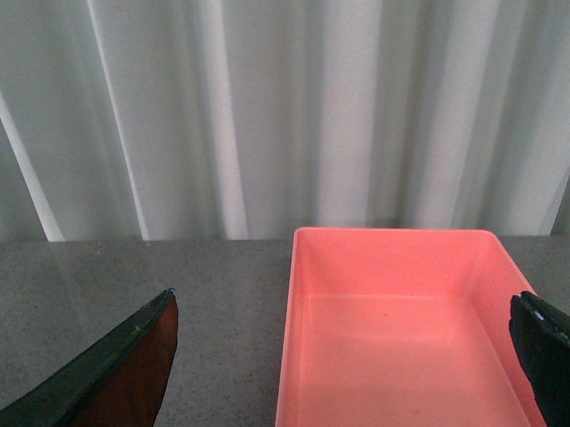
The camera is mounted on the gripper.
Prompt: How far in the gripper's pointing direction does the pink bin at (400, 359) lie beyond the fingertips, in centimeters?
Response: 23.3 cm.

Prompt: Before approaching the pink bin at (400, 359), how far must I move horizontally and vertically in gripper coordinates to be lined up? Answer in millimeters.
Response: 101 mm right; 300 mm down.

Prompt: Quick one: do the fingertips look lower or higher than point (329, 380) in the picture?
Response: Higher.

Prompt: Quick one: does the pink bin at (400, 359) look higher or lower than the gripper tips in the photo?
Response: Lower.

